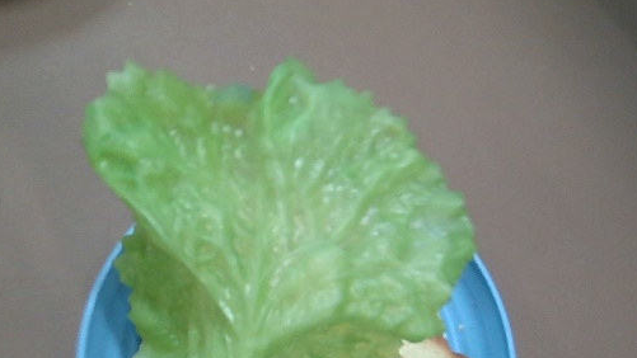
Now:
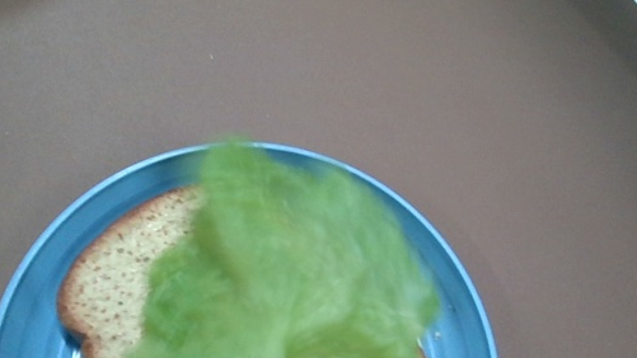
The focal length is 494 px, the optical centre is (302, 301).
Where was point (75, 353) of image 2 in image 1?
hidden
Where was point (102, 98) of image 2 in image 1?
hidden
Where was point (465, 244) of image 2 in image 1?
[487, 242]
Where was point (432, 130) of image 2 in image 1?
[457, 133]
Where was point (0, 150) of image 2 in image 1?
[69, 163]
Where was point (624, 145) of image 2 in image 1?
out of view
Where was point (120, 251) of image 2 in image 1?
hidden
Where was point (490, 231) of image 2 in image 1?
[509, 229]
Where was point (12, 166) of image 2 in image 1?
[80, 178]
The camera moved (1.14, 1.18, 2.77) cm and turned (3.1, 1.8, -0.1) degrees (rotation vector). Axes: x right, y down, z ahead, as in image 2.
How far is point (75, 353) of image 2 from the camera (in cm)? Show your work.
Same point in image 1: hidden, so can't triangulate
Estimated depth ≈ 19.0 cm
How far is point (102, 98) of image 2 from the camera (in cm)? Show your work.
Same point in image 1: hidden, so can't triangulate
Estimated depth ≈ 24.6 cm
